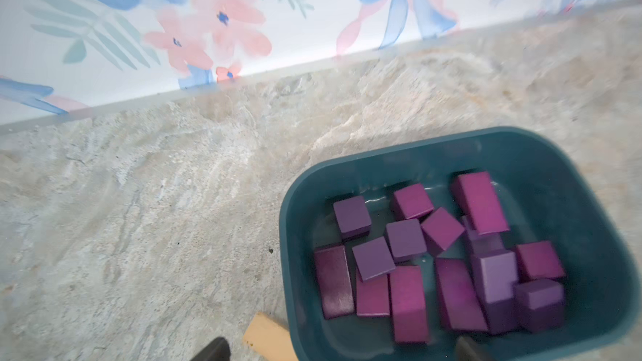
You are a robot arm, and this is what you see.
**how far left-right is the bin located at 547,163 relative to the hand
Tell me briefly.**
Estimate: 0.174m to the right.

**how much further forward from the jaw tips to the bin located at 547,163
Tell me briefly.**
Around 0.140m to go.

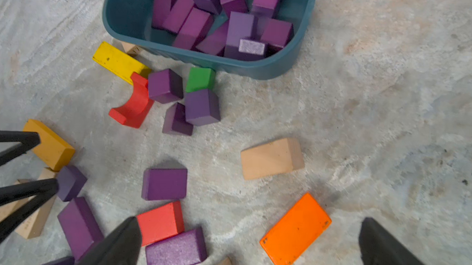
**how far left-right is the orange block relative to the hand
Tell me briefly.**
Estimate: 0.036m to the right.

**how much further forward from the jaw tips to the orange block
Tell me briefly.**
Around 0.074m to go.

